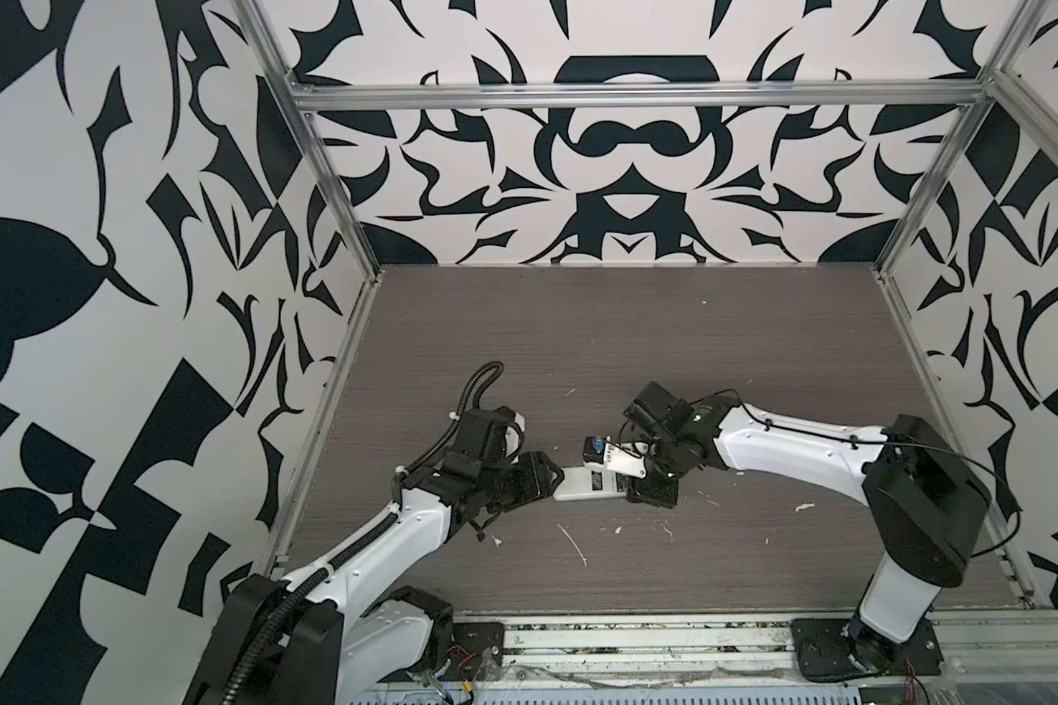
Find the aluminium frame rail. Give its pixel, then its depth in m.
(653, 97), 0.935 m
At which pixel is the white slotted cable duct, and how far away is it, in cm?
(815, 703), 72.3 cm
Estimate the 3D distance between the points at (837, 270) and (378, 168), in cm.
100.9
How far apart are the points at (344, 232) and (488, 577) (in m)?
0.770
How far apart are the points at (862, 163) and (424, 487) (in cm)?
98.5
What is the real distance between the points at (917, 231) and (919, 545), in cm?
88.5
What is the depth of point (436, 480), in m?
0.634
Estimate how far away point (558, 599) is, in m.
0.803
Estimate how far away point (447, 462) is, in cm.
68.6
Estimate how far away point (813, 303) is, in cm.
120.2
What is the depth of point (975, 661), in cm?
74.9
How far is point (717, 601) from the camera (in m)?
0.805
